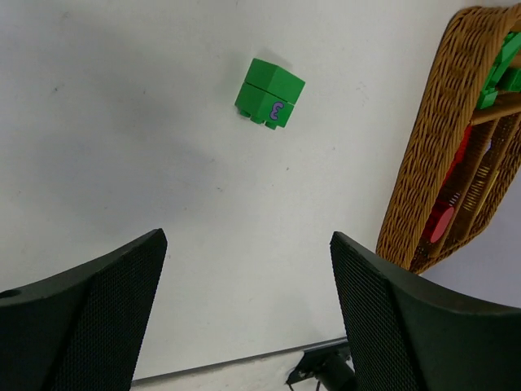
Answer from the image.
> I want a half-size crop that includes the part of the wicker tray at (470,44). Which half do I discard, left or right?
Left
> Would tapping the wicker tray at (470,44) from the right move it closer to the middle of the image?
Yes
